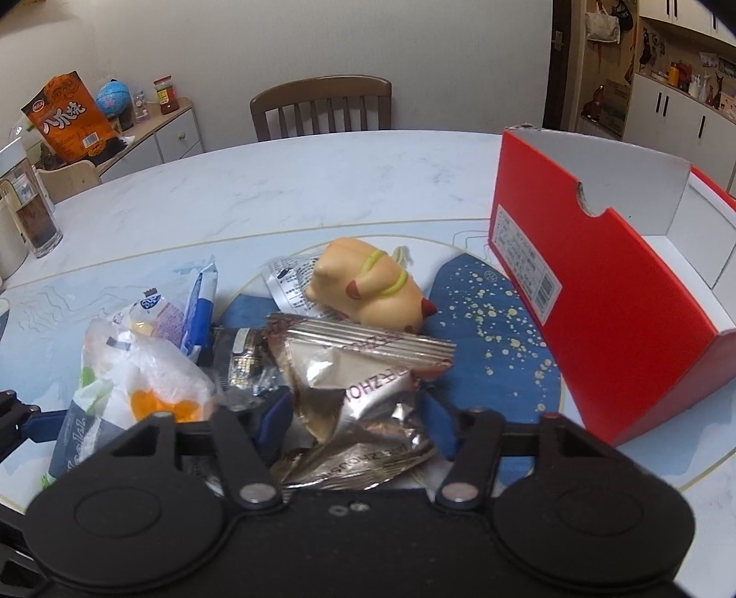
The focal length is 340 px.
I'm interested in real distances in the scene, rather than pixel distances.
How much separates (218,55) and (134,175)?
65.7 cm

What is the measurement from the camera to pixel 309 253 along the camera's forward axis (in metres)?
0.291

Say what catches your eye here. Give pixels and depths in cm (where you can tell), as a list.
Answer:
- open red box [598, 294]: 14.9 cm
- yellow pig toy [368, 287]: 18.9 cm
- glass [39, 221]
- marble table [275, 193]: 37.8 cm
- wooden chair [322, 88]: 89.7 cm
- printed wrapper [288, 285]: 24.2 cm

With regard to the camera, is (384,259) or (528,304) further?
(528,304)

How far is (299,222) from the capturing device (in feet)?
1.077

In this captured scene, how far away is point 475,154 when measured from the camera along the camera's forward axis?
1.429 feet

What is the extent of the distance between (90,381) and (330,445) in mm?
118

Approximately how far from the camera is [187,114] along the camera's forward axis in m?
0.911

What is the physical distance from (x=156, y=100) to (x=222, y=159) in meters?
0.787

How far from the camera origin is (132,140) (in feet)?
2.073

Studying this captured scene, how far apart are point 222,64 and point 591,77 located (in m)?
2.754

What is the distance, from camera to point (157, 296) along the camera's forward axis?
0.199m

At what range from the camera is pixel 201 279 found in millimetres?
220

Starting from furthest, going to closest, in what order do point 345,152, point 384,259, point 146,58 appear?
point 146,58
point 345,152
point 384,259

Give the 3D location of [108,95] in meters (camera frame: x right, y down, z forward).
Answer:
(-0.845, -0.733, 0.726)

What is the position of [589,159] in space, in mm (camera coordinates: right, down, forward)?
(203, -137, 230)

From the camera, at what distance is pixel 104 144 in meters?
0.532

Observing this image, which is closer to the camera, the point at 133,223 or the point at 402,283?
the point at 402,283
